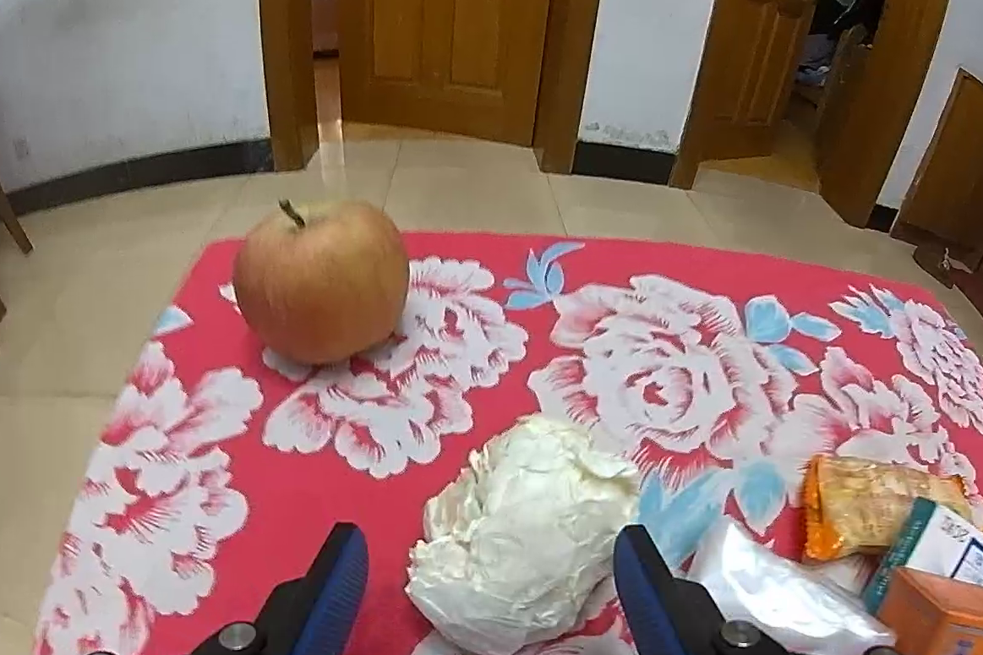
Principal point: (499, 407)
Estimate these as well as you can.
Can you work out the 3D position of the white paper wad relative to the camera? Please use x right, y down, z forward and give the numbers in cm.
[0.6, 3.4, 11.7]
